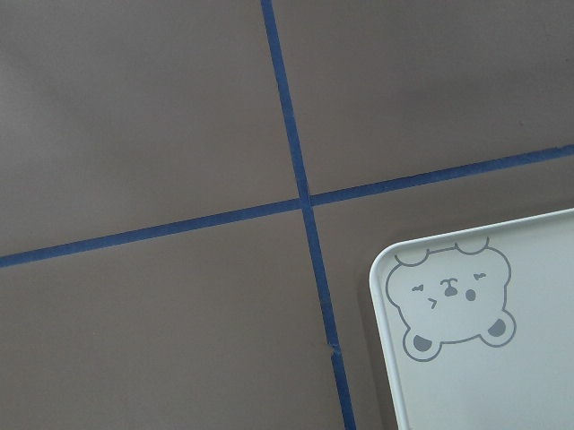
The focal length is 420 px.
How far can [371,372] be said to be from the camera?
1.231ft

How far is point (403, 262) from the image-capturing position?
0.375m

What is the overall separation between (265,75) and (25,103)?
0.226 metres

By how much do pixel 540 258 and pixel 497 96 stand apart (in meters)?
0.152

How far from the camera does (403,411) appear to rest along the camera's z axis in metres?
0.368

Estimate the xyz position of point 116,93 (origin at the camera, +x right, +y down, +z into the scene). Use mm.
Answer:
(-159, -115, 386)

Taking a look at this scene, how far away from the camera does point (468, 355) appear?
14.65 inches

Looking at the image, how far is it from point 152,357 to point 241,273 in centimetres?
11.2

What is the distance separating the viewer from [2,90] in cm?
38.9

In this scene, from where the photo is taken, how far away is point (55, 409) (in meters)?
0.381

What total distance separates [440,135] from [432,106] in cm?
2.8

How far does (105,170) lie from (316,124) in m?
0.199

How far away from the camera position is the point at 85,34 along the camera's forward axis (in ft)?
1.271

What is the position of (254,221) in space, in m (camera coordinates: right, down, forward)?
(-0.030, 0.004, 0.381)

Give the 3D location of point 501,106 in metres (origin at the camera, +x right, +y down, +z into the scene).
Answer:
(0.194, -0.101, 0.378)

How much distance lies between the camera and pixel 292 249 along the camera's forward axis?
380 mm

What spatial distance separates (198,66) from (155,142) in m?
0.081

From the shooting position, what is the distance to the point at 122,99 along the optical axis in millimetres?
386
